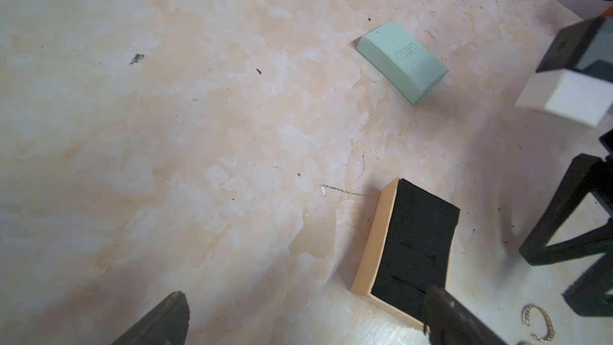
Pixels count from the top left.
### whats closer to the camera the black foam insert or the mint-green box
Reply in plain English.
Weighing the black foam insert against the mint-green box for camera distance, the nearer is the black foam insert.

